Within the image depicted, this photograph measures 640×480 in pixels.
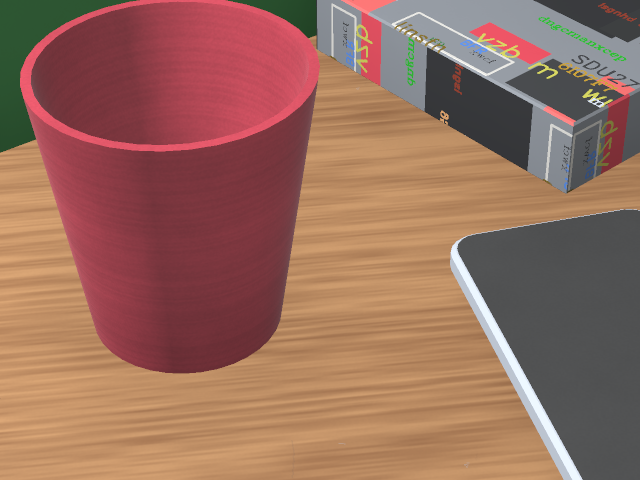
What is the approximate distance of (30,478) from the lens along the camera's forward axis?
17.58 inches

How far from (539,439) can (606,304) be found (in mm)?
57

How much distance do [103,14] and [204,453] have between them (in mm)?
133

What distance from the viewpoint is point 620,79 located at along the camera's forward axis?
558 mm

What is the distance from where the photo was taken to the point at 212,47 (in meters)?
0.49

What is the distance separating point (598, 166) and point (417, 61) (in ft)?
0.26

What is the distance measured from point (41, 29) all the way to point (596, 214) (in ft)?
0.66

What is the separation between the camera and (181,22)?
48.6 centimetres

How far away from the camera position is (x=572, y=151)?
0.54 meters

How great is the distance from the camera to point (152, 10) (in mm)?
483

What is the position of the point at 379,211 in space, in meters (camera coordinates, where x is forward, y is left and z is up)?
(0.546, -0.020, 0.010)

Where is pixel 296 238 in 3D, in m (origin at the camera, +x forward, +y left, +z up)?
(0.534, 0.008, 0.001)

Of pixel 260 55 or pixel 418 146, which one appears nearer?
pixel 260 55

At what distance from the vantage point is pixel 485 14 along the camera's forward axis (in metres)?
0.60

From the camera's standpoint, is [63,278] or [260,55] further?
[63,278]

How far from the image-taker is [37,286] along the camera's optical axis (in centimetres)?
51.5

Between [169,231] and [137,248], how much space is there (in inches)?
0.48

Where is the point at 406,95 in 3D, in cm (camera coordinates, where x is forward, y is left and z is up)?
(59.9, -3.2, 5.4)

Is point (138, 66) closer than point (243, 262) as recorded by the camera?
No

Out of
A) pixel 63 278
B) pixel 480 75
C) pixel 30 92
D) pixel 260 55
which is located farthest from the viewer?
pixel 480 75

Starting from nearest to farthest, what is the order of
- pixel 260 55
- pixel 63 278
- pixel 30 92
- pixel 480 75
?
pixel 30 92 → pixel 260 55 → pixel 63 278 → pixel 480 75

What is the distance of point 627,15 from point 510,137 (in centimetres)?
7.3

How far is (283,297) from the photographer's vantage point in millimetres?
494
